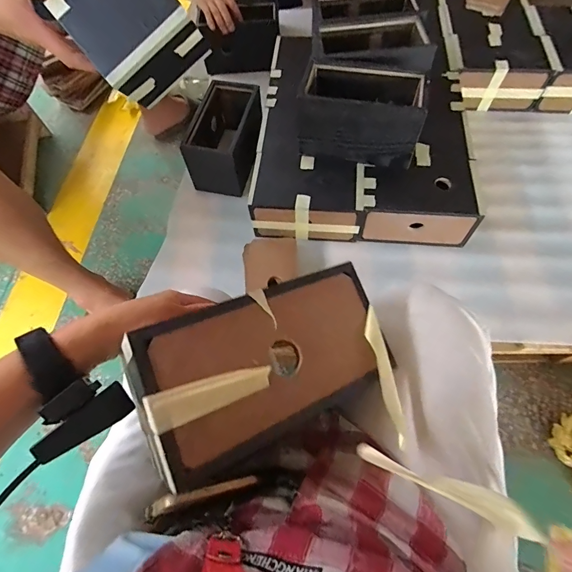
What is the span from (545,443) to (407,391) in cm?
54.4

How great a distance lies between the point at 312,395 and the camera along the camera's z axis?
299 millimetres

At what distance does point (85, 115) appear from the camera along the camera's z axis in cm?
114.9

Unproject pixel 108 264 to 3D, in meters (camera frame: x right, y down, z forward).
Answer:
(-0.445, -0.055, 0.908)

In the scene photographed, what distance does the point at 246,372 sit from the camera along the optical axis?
0.278 metres

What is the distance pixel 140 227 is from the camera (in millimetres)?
947

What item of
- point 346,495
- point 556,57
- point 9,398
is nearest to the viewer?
point 9,398

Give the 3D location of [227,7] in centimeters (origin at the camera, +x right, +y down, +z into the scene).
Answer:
(-14.3, -68.8, 85.8)

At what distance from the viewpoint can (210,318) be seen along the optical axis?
0.921ft

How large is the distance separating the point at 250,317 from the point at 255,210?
1.392 ft

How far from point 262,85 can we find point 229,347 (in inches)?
28.68

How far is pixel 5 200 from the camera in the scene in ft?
1.745

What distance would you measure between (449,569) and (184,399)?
0.765 feet

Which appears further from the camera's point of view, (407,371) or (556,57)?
(556,57)

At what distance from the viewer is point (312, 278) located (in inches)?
13.13

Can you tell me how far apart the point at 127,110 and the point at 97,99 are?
113 millimetres

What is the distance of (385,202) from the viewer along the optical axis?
66.6cm

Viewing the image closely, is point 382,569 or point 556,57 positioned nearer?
point 382,569

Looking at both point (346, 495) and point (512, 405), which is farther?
point (512, 405)

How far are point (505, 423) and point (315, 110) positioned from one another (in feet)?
2.245

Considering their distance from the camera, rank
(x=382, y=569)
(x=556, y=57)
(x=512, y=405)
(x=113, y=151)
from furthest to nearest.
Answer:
(x=113, y=151) → (x=556, y=57) → (x=512, y=405) → (x=382, y=569)

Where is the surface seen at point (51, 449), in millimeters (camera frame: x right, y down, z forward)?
(-168, 117, 268)

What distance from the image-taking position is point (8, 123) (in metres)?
0.977
